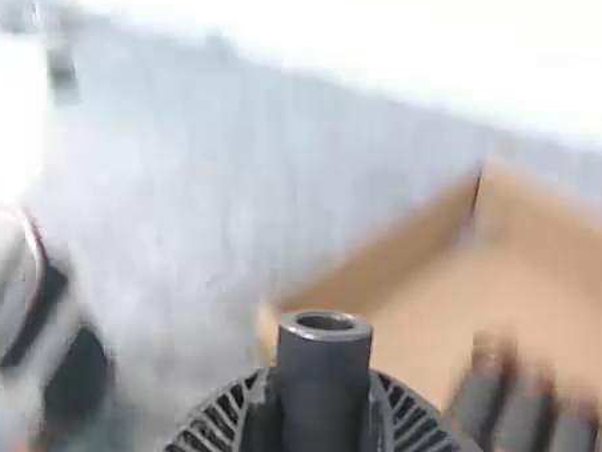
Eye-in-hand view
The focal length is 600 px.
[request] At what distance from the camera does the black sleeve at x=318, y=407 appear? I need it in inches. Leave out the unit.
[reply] 4.6
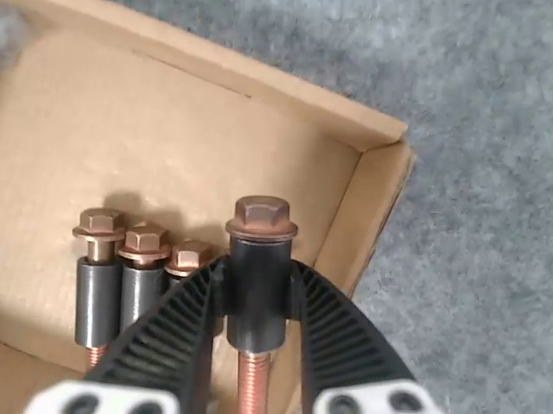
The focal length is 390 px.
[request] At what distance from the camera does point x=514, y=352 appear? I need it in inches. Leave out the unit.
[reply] 6.8
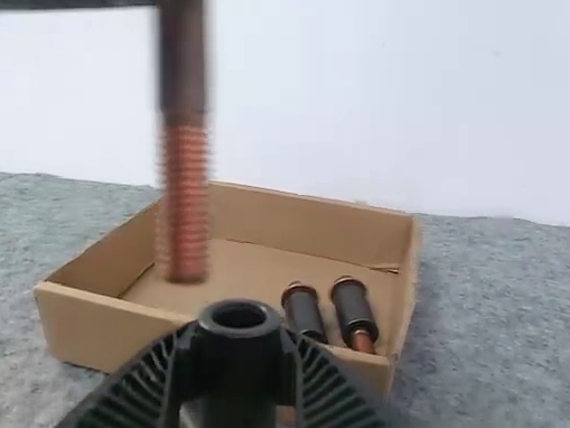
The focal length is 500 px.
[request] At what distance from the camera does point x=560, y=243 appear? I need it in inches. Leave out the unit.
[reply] 14.7
